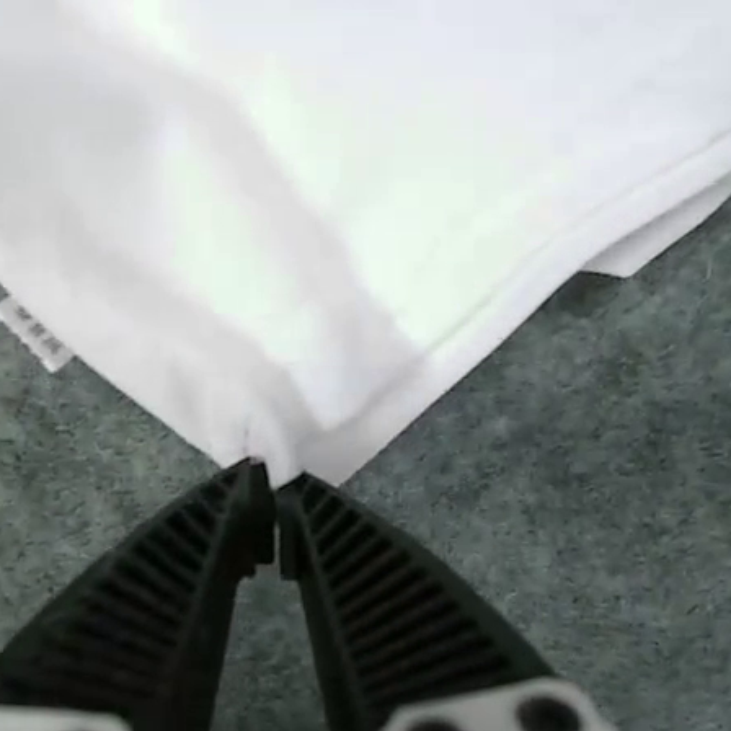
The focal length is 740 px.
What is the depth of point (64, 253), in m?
0.15
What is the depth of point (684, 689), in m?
0.21
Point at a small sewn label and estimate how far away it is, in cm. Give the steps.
Pixel: (35, 332)
Edges: (0, 302), (62, 364)
Span in the image = √((62 - 0)² + (364 - 302)²) = 88 px
Physical span ≈ 1.9 cm
Distance = focal length × physical span / span in the image = 740 × 1.9 / 88 = 16.0 cm
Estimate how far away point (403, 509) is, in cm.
18.7
